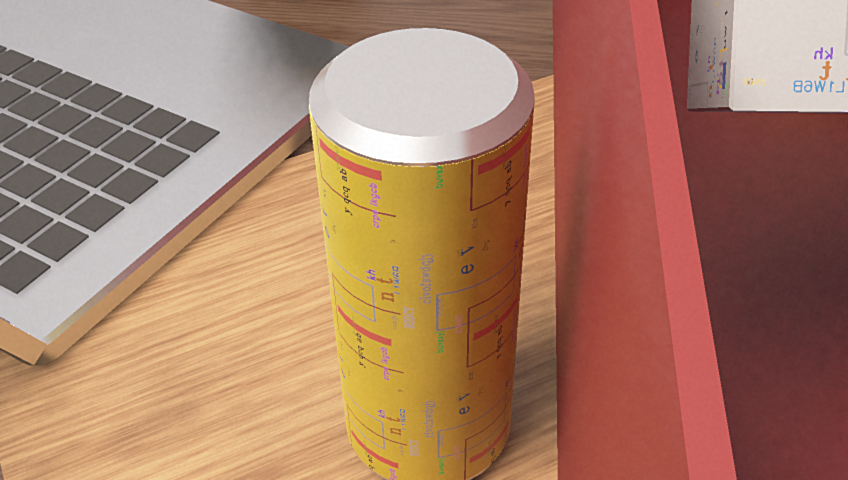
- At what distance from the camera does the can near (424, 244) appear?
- 8.9 in
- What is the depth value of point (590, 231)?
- 9.2 in
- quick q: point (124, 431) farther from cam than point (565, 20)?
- no
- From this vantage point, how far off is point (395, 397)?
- 10.5 in
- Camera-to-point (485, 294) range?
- 9.6 in
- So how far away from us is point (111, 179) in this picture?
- 15.5 in
